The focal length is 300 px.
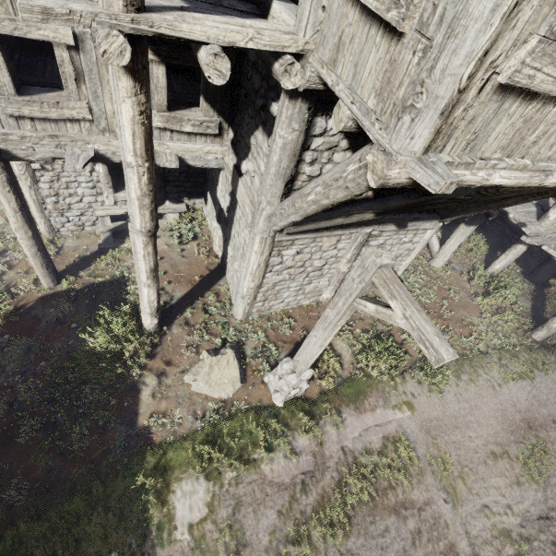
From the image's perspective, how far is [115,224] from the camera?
9.68 m

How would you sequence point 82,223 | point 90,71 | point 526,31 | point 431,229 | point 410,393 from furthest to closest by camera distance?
point 82,223, point 431,229, point 410,393, point 90,71, point 526,31

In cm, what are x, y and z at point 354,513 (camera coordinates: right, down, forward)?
(150, 459, 572)

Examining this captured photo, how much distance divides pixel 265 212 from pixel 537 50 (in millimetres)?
3999

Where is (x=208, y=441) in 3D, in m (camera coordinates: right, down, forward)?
(-1.45, 3.44, 6.22)

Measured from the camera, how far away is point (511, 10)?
1.95 m

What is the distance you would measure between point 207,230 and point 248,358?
4.94 metres

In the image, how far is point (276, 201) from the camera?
5296 mm

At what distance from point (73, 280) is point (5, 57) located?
217 inches

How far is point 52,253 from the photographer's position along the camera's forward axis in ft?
30.1

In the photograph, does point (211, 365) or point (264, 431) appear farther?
point (211, 365)

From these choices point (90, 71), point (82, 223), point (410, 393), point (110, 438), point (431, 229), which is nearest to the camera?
point (90, 71)

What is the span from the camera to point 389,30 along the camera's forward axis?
8.69 ft

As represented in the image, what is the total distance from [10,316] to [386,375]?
9935mm

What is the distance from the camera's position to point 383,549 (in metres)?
5.45

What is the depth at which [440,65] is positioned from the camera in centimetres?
217

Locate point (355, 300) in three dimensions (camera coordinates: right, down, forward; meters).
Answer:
(1.08, 0.31, 4.09)

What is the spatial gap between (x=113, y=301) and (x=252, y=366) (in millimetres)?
4263

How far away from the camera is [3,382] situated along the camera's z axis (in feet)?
22.5

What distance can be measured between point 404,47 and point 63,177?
30.9 feet

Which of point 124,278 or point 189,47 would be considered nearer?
point 189,47

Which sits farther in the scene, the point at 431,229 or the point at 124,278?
the point at 124,278

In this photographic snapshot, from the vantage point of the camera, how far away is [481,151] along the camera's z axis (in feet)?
9.77
